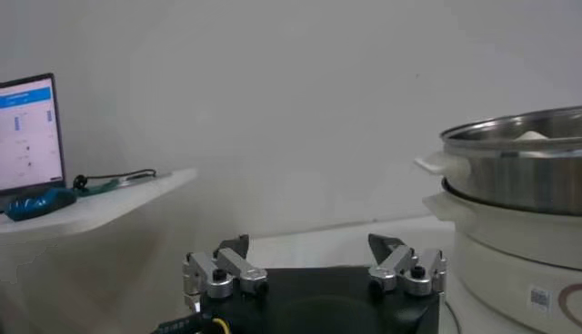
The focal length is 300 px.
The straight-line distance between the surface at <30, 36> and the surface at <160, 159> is 43.0 centimetres.
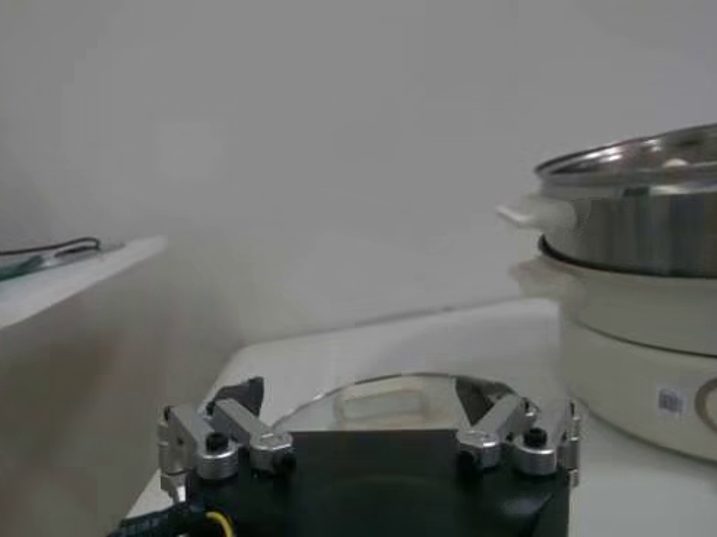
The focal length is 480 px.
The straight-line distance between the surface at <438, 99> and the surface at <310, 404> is 45.5 centimetres.
